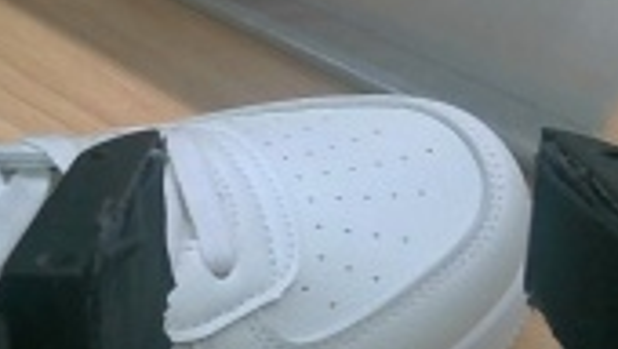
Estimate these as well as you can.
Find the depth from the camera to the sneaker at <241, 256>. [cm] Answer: I'd estimate 17.1 cm.
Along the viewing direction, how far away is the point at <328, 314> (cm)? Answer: Looks like 17.7 cm.
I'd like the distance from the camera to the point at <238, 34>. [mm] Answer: That's 325 mm.
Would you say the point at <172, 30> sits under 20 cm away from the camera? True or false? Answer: False.
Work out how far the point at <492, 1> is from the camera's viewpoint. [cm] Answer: It's about 33.4 cm away.
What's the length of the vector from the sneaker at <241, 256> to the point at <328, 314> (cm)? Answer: 2.4 cm or so.
